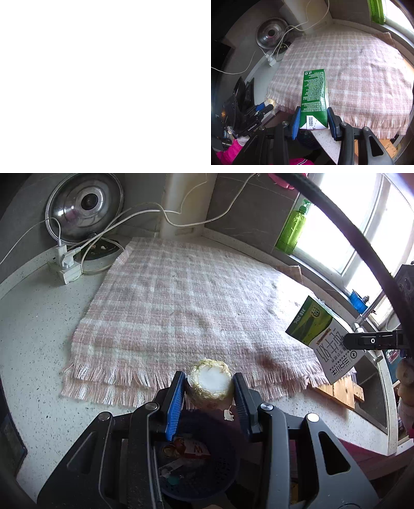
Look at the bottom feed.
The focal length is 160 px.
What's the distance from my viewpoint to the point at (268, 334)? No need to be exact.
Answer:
27 cm
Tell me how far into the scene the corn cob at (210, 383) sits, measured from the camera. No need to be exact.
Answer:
11 cm
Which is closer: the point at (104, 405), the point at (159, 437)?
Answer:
The point at (159, 437)
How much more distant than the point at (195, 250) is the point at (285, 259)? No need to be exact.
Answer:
10 cm
